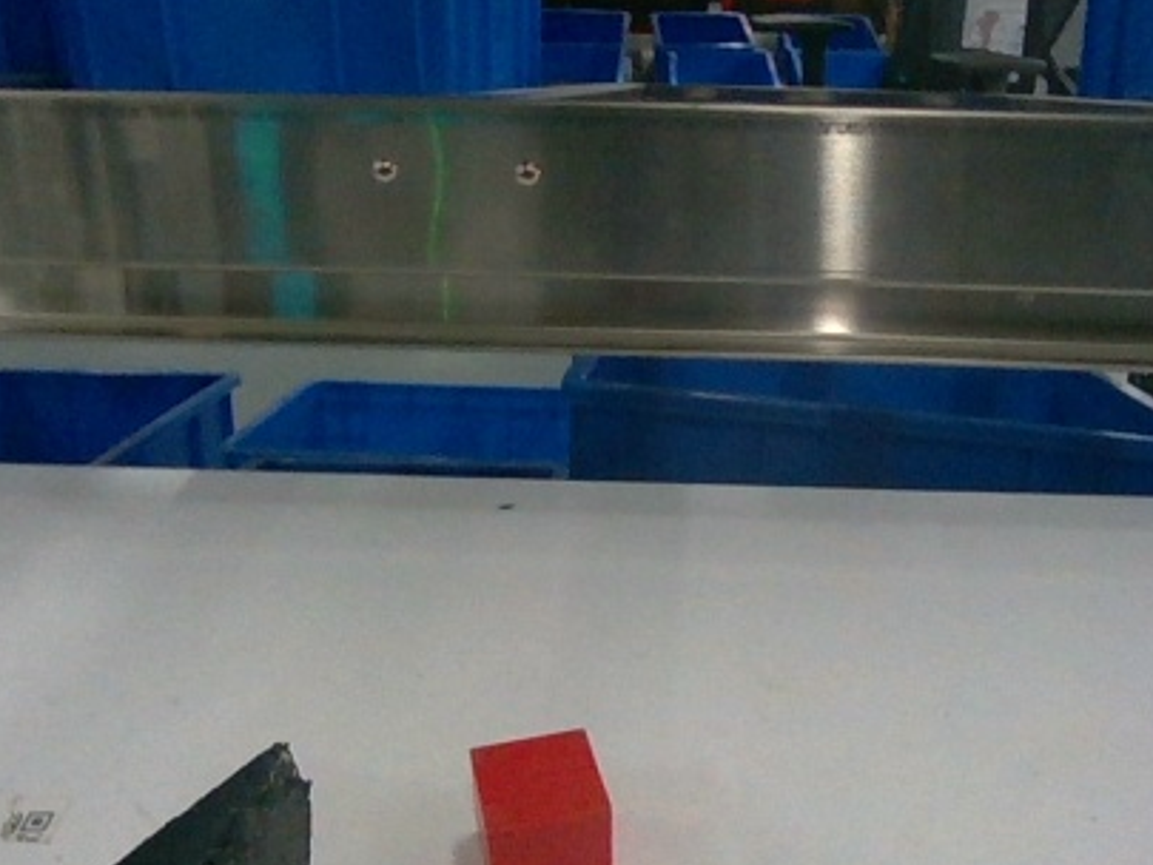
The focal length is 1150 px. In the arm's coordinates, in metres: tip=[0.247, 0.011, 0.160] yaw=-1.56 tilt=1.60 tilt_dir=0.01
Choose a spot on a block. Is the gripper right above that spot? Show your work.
Block: pixel (545, 818)
Where the gripper would land: below the picture
Offset right in the picture ≈ -0.047 m
Offset up in the picture ≈ 0.163 m
Picture right, in the arm's axes = (cos(yaw), sin(yaw)) = (cos(-1.56), sin(-1.56)) = (0.011, -1.000)
Picture up, in the arm's axes = (-sin(yaw), cos(yaw)) = (1.000, 0.011)
Move = offset right × picture right + offset up × picture up = -0.047 × (0.011, -1.000) + 0.163 × (1.000, 0.011) = (0.162, 0.049) m
Goal = tip + move = (0.247, 0.011) + (0.162, 0.049) = (0.409, 0.060) m
Length of the move = √(0.162² + 0.049²) = 0.169 m
Lined up (within 0.02 m)? 0.169 ≥ 0.02, so no
